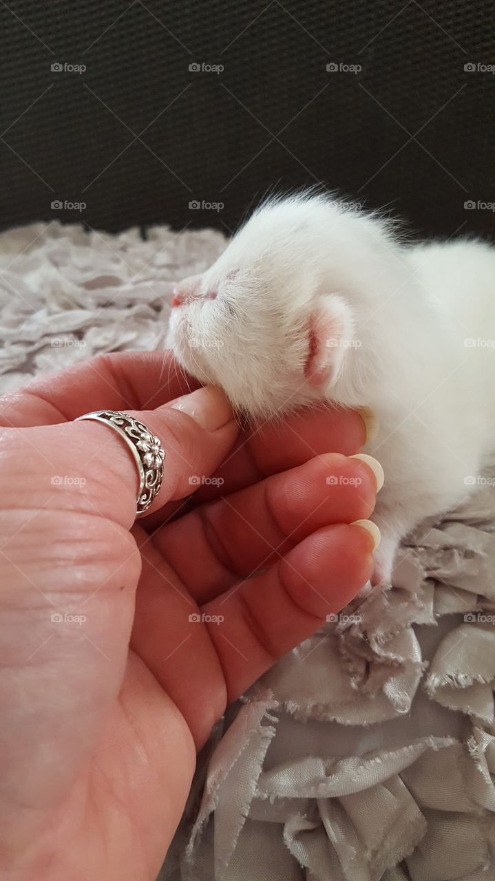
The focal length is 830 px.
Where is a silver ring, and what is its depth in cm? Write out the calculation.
Location: (139, 451)
Edge pixels: (113, 409), (158, 493)
Apparent size = √((158 − 113)² + (493 − 409)²) = 95 px
True size ≈ 1.8 cm
Distance = focal length × true size ÷ apparent size = 830 × 1.8 ÷ 95 = 15.7 cm
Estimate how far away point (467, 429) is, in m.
0.206
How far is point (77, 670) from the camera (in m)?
0.139
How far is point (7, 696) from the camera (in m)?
0.134
